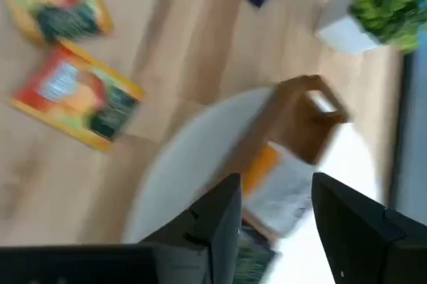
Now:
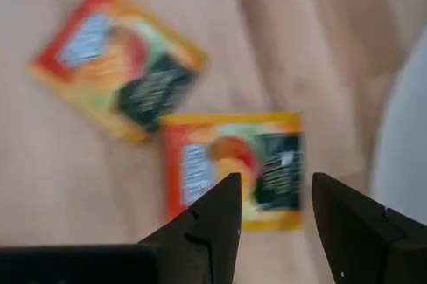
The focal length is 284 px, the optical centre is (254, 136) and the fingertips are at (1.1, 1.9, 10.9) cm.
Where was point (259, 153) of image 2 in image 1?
[108, 95]
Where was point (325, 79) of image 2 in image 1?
[170, 86]
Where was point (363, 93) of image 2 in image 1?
[185, 106]
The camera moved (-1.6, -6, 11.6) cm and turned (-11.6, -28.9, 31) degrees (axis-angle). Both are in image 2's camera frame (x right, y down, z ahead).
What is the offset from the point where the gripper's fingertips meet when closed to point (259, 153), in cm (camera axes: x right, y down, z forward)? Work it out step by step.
Same point in image 1: (108, 95)
Lens distortion: small
Without the rotation = (108, 95) rotated by (11.6, 28.9, -31) degrees = (240, 83)
Disparity in y = 83 - 153 = -70 px
Pixels from centre = 83 - 136 = -53 px
Depth = (focal length * move down - pixels from centre * move ahead) / disparity = (284 * (-6) - (-53) * 11.6) / (-70) = (-1704 - (-614.8)) / (-70) = -1089.2 / (-70) = 15.6 cm
Right of the camera = (x - centre x) * depth / focal length = (259 - 254) * 15.6 / 284 = 0.3 cm
Down from the camera = (y - centre y) * depth / focal length = (153 - 136) * 15.6 / 284 = 0.9 cm
Offset = (right, down, depth) - fingertips = (0.3, 0.9, 15.6) - (1.1, 1.9, 10.9) = (-0.8, -1.0, 4.7) cm
Would closing now pinch that exact spot? no
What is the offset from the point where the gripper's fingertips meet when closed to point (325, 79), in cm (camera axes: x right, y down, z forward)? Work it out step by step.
Same point in image 1: (170, 86)
Lens distortion: small
Without the rotation = (170, 86) rotated by (11.6, 28.9, -31) degrees = (280, 42)
Disparity in x = 280 - 325 = -45 px
Pixels from centre = 280 - 254 = 26 px
Depth = (focal length * move right - pixels from centre * move ahead) / disparity = (284 * (-1.6) - 26 * 11.6) / (-45) = (-454.4 - 301.6) / (-45) = -756 / (-45) = 16.8 cm
Right of the camera = (x - centre x) * depth / focal length = (325 - 254) * 16.8 / 284 = 4.2 cm
Down from the camera = (y - centre y) * depth / focal length = (79 - 136) * 16.8 / 284 = -3.4 cm
Offset = (right, down, depth) - fingertips = (4.2, -3.4, 16.8) - (1.1, 1.9, 10.9) = (3.1, -5.3, 5.9) cm
Would closing now pinch that exact spot? no
